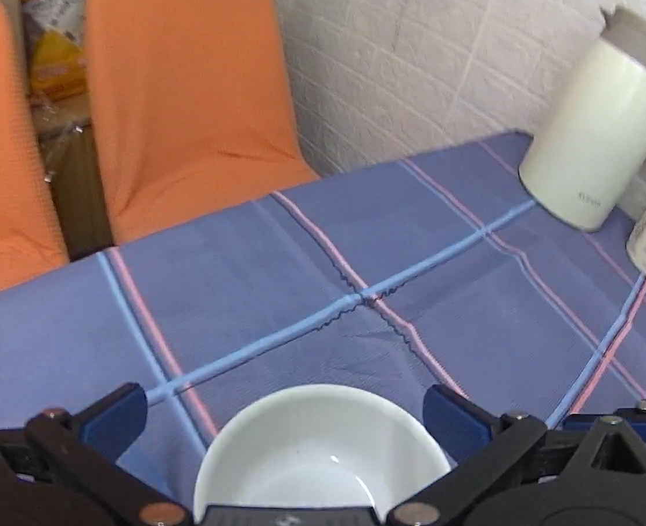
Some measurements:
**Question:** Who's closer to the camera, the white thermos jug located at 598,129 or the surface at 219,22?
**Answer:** white thermos jug located at 598,129

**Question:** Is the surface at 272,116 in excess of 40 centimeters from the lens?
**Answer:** Yes

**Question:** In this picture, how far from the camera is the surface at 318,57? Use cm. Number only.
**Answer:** 88.9

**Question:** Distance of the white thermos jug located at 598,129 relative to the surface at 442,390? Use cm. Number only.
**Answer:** 40.7

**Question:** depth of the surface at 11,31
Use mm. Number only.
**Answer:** 419

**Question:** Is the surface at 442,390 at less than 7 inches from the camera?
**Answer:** Yes

